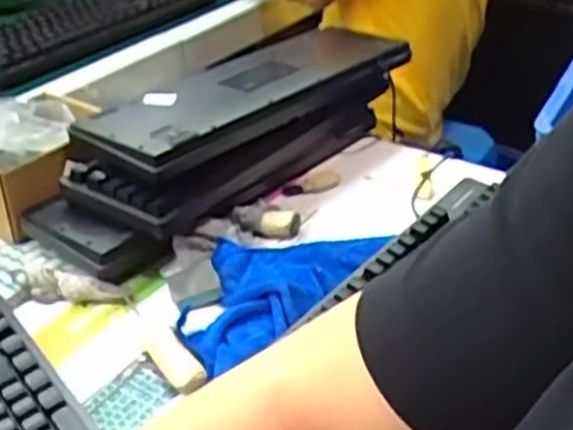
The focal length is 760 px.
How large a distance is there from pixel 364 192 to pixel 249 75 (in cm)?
18.3

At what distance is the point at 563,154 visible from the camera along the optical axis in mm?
263

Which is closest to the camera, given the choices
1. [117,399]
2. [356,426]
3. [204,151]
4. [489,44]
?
[356,426]

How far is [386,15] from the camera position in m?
1.100

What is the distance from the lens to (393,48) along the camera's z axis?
929 millimetres

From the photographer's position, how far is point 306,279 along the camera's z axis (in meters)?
0.687

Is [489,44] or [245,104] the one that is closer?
[245,104]

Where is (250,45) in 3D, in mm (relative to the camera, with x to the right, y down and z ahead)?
(-57, -268, 1197)

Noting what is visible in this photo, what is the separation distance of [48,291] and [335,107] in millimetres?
385

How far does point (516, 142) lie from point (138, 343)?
105.3 centimetres

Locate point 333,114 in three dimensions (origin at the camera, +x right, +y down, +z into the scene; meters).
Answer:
(0.054, -0.115, 0.876)

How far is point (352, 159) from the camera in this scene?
0.913m

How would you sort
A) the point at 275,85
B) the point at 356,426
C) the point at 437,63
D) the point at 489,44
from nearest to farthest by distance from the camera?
the point at 356,426, the point at 275,85, the point at 437,63, the point at 489,44

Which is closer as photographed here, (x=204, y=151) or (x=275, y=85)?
(x=204, y=151)

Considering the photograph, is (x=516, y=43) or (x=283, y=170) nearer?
(x=283, y=170)

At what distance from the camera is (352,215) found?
33.33 inches

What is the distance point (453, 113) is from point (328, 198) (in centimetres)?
61.6

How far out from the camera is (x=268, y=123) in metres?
0.792

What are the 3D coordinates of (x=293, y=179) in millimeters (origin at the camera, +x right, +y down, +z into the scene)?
(8, -40, 851)

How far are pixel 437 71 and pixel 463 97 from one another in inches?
6.38

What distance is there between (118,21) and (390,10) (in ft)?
1.280

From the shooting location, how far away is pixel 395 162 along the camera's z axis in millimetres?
895

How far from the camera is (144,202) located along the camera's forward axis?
69.1 cm
